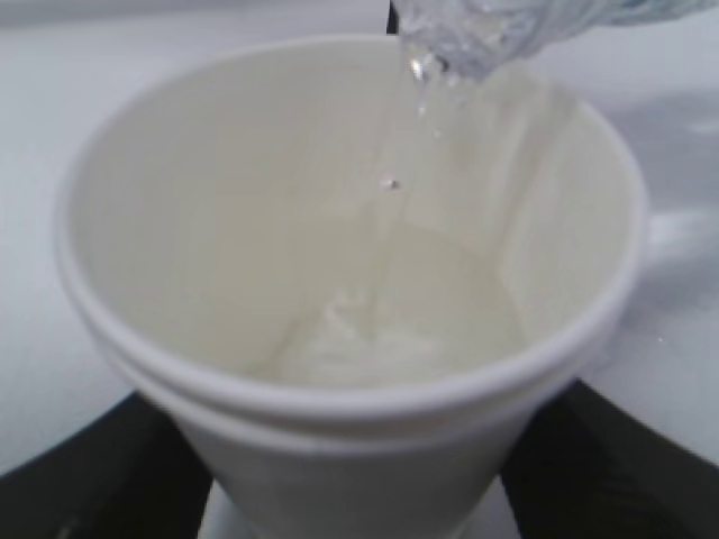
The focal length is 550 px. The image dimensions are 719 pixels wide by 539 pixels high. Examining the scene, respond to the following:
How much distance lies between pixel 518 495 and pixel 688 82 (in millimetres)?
272

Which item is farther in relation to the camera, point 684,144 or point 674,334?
point 684,144

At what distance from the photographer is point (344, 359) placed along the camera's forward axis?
141 millimetres

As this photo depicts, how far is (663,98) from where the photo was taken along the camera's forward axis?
0.916 ft

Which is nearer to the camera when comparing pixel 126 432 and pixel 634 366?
pixel 126 432

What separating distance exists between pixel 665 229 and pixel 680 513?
169 millimetres

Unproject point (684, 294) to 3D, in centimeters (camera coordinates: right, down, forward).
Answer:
(10.7, 1.5, 18.4)

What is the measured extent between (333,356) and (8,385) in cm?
9.5

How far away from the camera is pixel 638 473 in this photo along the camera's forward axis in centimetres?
6.9

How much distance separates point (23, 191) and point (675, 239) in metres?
0.253

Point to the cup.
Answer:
(338, 225)

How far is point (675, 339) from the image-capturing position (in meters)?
0.171

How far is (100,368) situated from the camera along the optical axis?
0.161 meters

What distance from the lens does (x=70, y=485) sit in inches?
2.64

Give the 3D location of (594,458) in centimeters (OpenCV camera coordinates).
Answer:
(3.2, 2.9, 7.7)

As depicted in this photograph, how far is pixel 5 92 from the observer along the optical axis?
285 mm

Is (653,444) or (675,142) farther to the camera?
(675,142)

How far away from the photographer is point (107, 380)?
0.158 m
